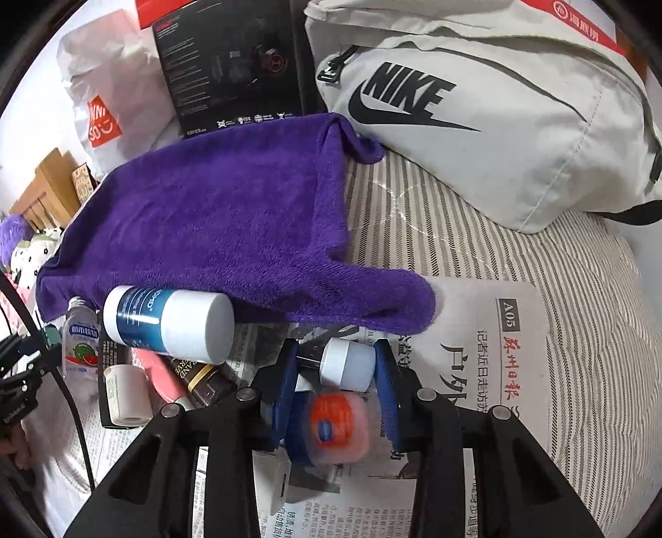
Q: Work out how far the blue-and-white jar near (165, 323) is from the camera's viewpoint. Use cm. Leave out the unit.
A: 9.7
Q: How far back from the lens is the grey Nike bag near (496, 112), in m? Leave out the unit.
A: 0.117
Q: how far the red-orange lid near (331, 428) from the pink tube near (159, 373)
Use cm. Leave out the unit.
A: 10.3
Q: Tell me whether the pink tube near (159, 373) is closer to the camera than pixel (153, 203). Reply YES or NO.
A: YES.
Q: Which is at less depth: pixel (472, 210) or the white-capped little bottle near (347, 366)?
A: white-capped little bottle near (347, 366)
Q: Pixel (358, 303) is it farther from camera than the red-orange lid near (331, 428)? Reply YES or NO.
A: YES.
